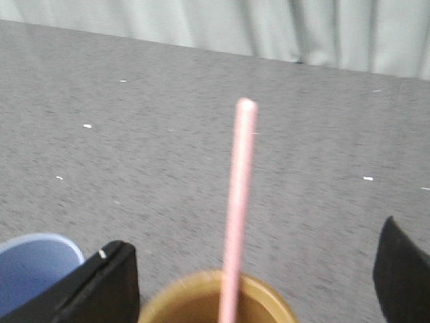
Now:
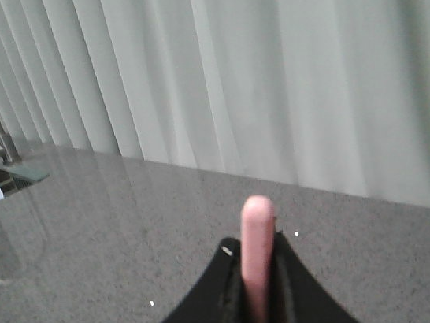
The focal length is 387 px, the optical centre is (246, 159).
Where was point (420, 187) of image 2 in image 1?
[237, 35]
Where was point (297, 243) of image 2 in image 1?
[123, 88]
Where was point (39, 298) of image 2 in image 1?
out of view
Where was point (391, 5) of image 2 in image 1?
out of view
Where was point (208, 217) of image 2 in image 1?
[35, 69]
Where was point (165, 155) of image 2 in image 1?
out of view
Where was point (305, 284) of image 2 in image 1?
on the gripper
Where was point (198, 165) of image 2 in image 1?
[27, 18]
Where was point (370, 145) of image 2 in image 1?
out of view
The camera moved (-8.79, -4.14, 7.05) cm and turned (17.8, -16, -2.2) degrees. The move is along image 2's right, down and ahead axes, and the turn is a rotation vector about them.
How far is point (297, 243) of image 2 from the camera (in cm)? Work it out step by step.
Match in image 1: (123, 88)
Lens distortion: small
With the camera's turn undone = (123, 88) rotated by (-17.8, 16, 2.2) degrees = (237, 208)
Disparity in x = 237 - 297 = -60 px
Pixels from centre = 237 - 246 = -9 px
Depth = (focal length * move right - pixels from centre * move ahead) / disparity = (387 * (-8.79) - (-9) * 7.05) / (-60) = (-3401.73 - (-63.45)) / (-60) = -3338.28 / (-60) = 55.6 cm
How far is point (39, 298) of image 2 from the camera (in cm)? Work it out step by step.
Match in image 1: out of view, so can't triangulate
Depth ≈ 55.7 cm
